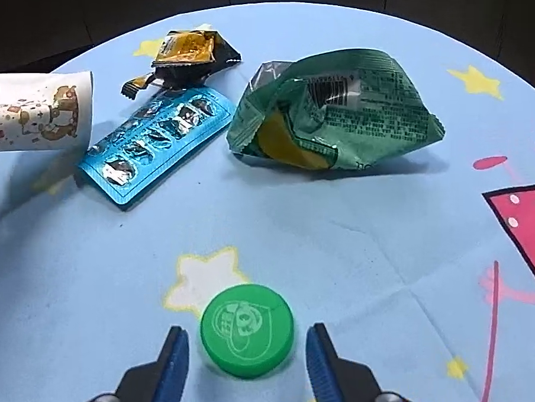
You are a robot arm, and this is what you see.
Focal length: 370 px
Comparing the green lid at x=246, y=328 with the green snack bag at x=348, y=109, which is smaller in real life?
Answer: green lid
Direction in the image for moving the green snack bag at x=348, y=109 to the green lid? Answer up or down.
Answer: down
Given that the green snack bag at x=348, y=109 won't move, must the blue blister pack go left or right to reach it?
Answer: right
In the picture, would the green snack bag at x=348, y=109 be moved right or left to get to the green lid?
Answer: left
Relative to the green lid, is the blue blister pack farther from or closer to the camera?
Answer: farther
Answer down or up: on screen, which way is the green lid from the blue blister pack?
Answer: down
